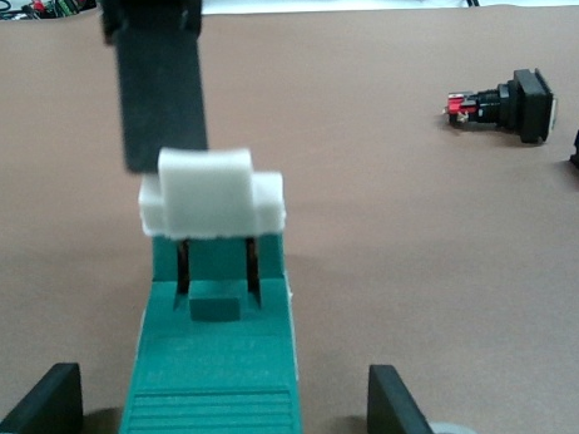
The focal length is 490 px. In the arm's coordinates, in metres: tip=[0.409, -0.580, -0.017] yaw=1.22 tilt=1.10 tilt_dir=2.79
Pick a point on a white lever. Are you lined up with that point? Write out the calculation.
White lever: pixel (209, 193)
Spot straight below the gripper: (226, 393)
Error right in the image: about -0.001 m
Error up in the image: about 0.007 m
Image right, in the arm's axes = (cos(yaw), sin(yaw)) = (cos(1.22), sin(1.22)) = (0.344, 0.939)
Image up, in the arm's axes = (-sin(yaw), cos(yaw)) = (-0.939, 0.344)
Move = error right * image right + error up * image up = -0.001 * (0.344, 0.939) + 0.007 * (-0.939, 0.344) = (-0.007, 0.001) m
Target = tip + move = (0.409, -0.580) + (-0.007, 0.001) = (0.402, -0.579) m
Length of the move = sqrt((-0.007)^2 + 0.001^2) = 0.007 m
Lined up (within 0.02 m)? 0.007 < 0.02, so yes
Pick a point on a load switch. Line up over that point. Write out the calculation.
Load switch: pixel (528, 105)
Spot straight below the gripper: (226, 393)
Error right in the image: about 0.176 m
Error up in the image: about 0.175 m
Image right, in the arm's axes = (cos(yaw), sin(yaw)) = (cos(1.22), sin(1.22)) = (0.344, 0.939)
Image up, in the arm's axes = (-sin(yaw), cos(yaw)) = (-0.939, 0.344)
Move = error right * image right + error up * image up = 0.176 * (0.344, 0.939) + 0.175 * (-0.939, 0.344) = (-0.104, 0.225) m
Target = tip + move = (0.409, -0.580) + (-0.104, 0.225) = (0.305, -0.355) m
Length of the move = sqrt((-0.104)^2 + 0.225^2) = 0.248 m
Already lined up (within 0.02 m)? 0.248 >= 0.02, so no
